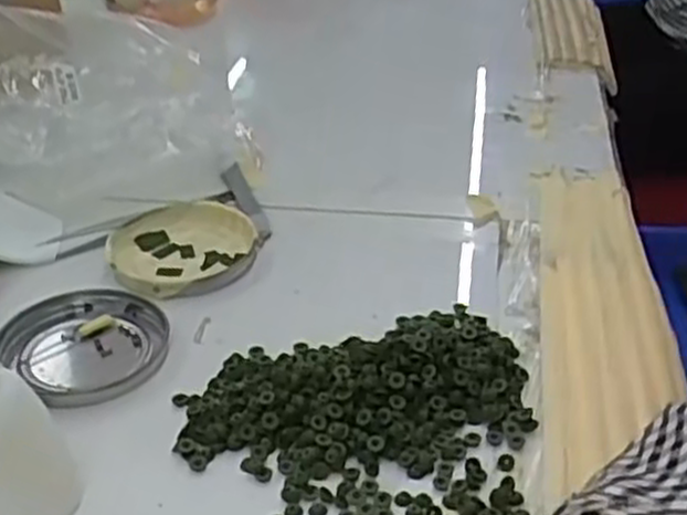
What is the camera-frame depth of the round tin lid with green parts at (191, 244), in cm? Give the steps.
Edge pixels: (108, 260), (259, 237)
Actual size parallel to the image plane ≈ 8.4 cm
Apparent size = sqrt((259 - 108)^2 + (260 - 237)^2) = 153 px
Focal length ≈ 860 px
Depth = focal length * actual size / apparent size = 860 * 8.4 / 153 = 47.2 cm
